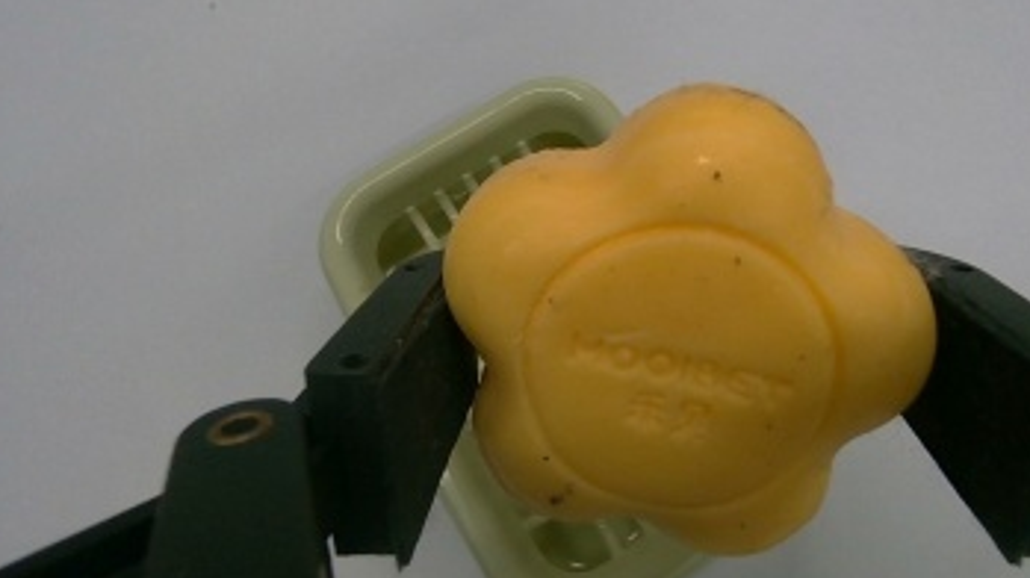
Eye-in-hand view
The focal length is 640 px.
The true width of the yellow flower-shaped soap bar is 5 centimeters.
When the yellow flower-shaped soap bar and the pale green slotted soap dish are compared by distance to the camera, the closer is the yellow flower-shaped soap bar.
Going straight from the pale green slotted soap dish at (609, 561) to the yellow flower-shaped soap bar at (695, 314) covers 9 centimeters.
